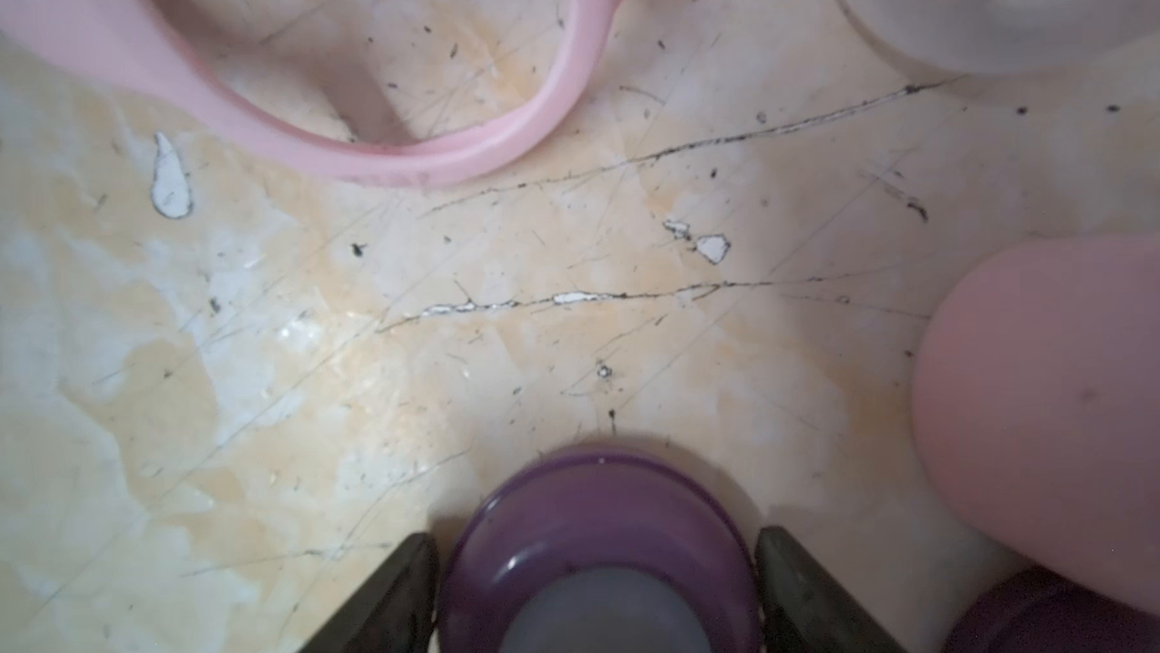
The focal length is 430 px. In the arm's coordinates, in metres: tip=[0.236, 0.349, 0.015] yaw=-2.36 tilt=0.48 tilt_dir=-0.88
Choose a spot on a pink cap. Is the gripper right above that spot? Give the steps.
Pink cap: at (1066, 411)
Where the gripper would land: (593, 558)
Offset right in the picture ≈ 0.077 m
Offset up in the picture ≈ 0.038 m
Picture right, in the arm's axes = (cos(yaw), sin(yaw)) = (cos(-2.36), sin(-2.36)) = (-0.710, -0.704)
Picture up, in the arm's axes = (-sin(yaw), cos(yaw)) = (0.704, -0.710)
Move = offset right × picture right + offset up × picture up = 0.077 × (-0.710, -0.704) + 0.038 × (0.704, -0.710) = (-0.028, -0.081) m
Target = tip + move = (0.236, 0.349) + (-0.028, -0.081) = (0.208, 0.268) m
Length of the move = √((-0.028)² + (-0.081)²) = 0.086 m
Lined up (within 0.02 m)? 0.086 ≥ 0.02, so no
